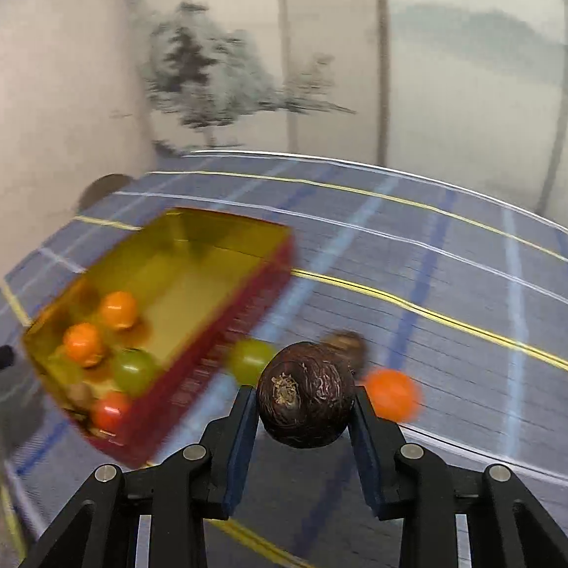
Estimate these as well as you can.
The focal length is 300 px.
If air were blown at the green tomato @ [135, 370] from the photo's middle outward, which way would the green tomato @ [135, 370] be pushed, right or left? left
Is there more horizontal room between the orange @ [395, 396] and the left edge of the photo than between it and the right edge? yes
Suppose one were moved onto the camera's line of sight to the other, both keeping their distances. Which of the green tomato @ [135, 370] or the dark brown wrinkled fruit @ [304, 387] would do the blocking? the dark brown wrinkled fruit
Making a collage where they overlap and the real depth order is kept, which of the dark brown wrinkled fruit @ [304, 387] or the green tomato @ [135, 370] goes behind? the green tomato
If this image were projected onto a thin screen and watched from behind the screen, would the dark brown wrinkled fruit @ [304, 387] appear to the right or left of the orange @ [395, 396]? right
